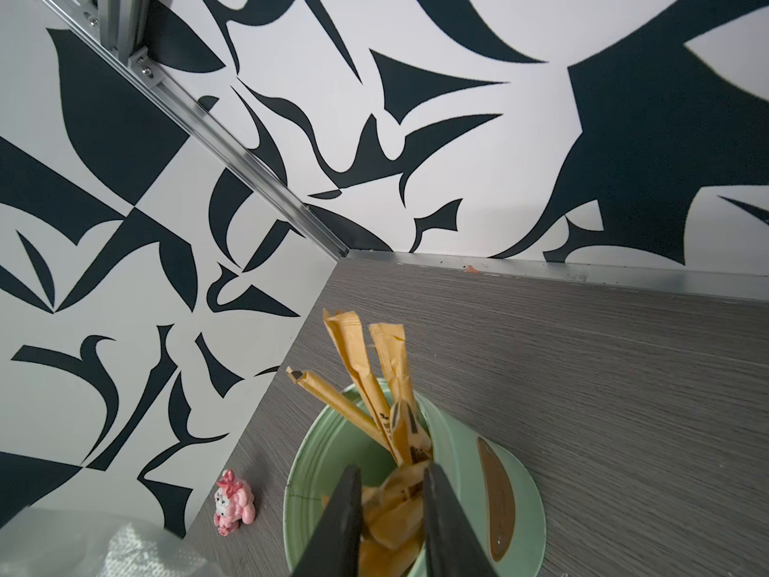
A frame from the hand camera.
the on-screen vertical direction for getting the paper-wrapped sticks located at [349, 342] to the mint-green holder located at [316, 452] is down
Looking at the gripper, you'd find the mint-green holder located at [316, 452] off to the left in this shot.
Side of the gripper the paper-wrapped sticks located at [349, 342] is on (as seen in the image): left
